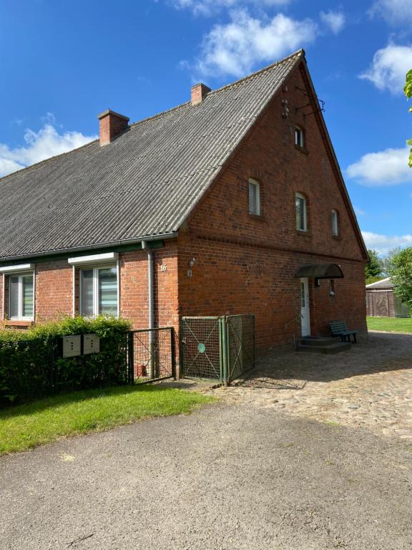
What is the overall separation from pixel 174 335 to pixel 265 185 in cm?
580

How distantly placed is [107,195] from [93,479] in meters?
9.68

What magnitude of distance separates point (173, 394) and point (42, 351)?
2470 millimetres

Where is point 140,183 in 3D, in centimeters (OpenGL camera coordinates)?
(-189, 264, -1199)

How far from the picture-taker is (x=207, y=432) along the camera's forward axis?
18.3 ft

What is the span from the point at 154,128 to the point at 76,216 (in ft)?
19.9

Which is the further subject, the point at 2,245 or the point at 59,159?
the point at 59,159

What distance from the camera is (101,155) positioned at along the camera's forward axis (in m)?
16.9

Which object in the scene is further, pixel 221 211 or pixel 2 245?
pixel 2 245

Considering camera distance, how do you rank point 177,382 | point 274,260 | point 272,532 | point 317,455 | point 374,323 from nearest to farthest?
point 272,532 < point 317,455 < point 177,382 < point 274,260 < point 374,323

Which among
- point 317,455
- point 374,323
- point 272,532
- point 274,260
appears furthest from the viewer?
point 374,323

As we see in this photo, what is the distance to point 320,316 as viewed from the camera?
15.1m

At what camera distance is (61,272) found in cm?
1172

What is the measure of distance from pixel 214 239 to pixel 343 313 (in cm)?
878

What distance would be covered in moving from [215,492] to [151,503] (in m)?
0.61

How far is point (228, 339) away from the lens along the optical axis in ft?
28.2

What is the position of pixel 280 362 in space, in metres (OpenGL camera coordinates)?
(2.04, -2.37, -11.29)

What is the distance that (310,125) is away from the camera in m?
15.8

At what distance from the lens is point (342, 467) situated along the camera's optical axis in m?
4.46

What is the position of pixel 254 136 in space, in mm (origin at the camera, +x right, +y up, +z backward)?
(1439, 4064, -12172)

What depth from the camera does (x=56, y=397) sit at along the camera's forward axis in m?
7.38

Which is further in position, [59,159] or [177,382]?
[59,159]

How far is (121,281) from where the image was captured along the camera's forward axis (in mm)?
10133
